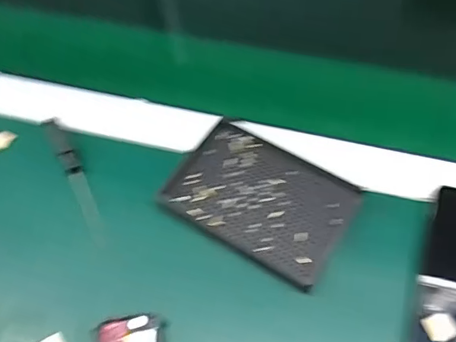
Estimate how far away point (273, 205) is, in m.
0.35
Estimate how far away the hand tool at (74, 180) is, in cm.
38.0
